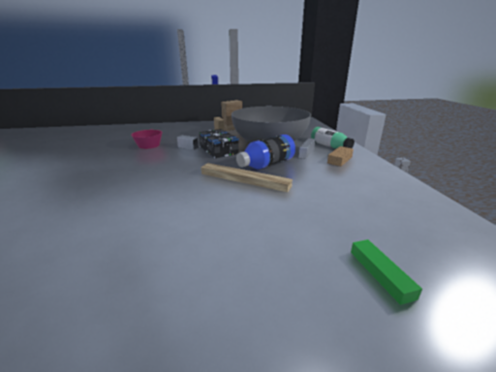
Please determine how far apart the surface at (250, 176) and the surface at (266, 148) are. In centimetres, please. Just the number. 8
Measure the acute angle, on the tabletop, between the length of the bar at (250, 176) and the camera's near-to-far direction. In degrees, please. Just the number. 64
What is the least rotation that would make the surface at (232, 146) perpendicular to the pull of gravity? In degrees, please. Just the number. 90
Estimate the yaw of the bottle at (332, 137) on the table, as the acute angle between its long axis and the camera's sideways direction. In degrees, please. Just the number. 55
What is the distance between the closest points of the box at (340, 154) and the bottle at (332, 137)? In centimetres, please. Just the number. 2
